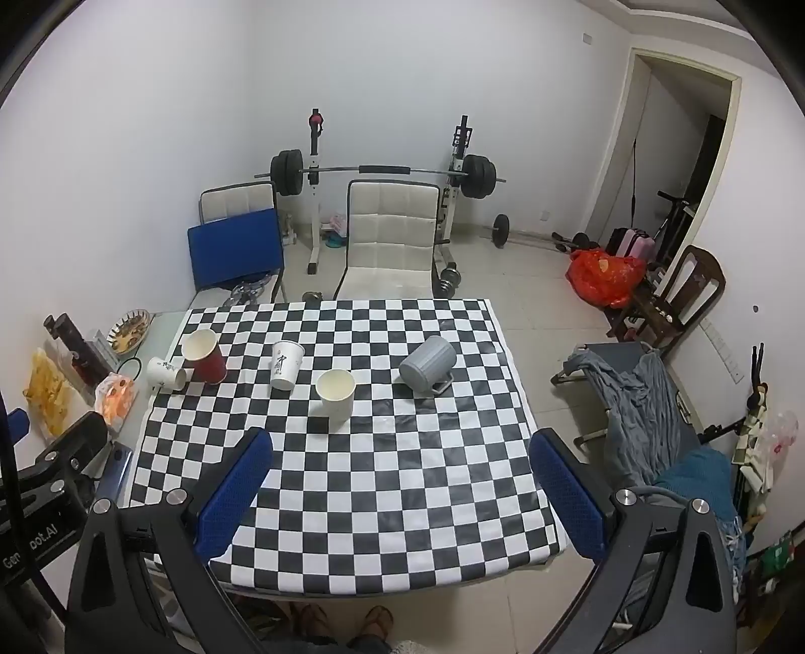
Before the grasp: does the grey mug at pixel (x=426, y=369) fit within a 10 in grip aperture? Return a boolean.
True
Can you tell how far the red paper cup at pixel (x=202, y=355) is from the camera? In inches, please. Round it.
Roughly 22 in.
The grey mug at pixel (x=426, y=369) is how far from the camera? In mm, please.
614 mm from the camera.
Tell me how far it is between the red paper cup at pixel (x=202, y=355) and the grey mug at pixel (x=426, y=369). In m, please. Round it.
Roughly 0.47 m.
